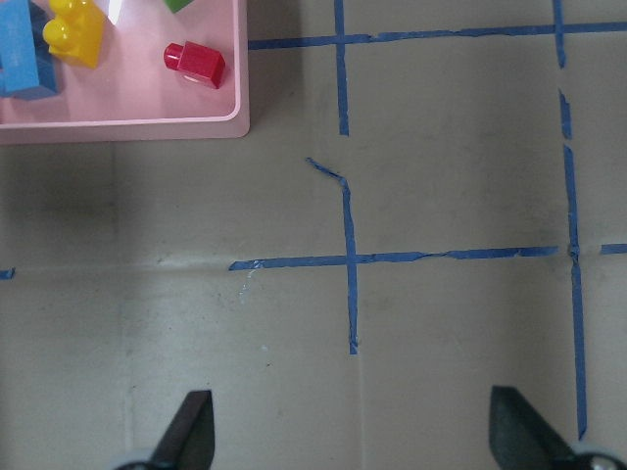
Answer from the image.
Should a person facing the camera turn left to look at the blue block seen at 26,73?

no

To make the yellow block seen at 72,34's bounding box enclose the red block seen at 199,63 as well, do you extend it on the left or right side?

right

Which way does the yellow block seen at 72,34 slide in the picture if it's pulled away from the red block seen at 199,63, right or left?

left

